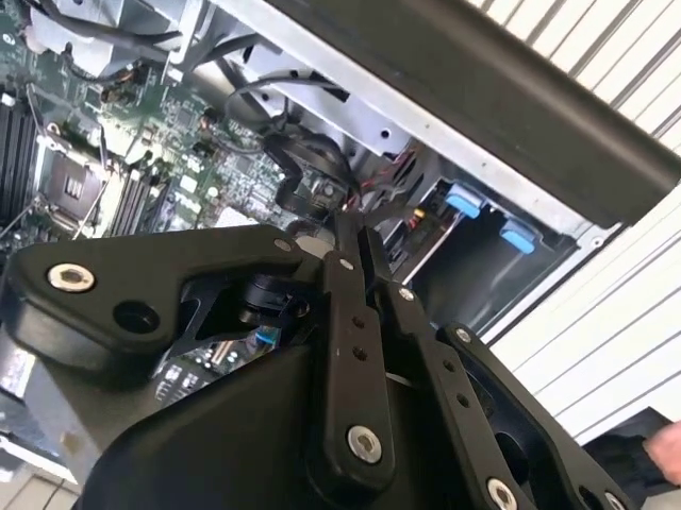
- the spot at pixel 654,239 / the spot at pixel 630,469 distance (centimeters): 42.7
- the spot at pixel 178,140 z distance from camera (centimeters): 35.3
- camera range to the spot at pixel 145,368 (centimeters): 6.8
- more remote of the spot at pixel 230,210 and the spot at pixel 544,493: spot at pixel 230,210
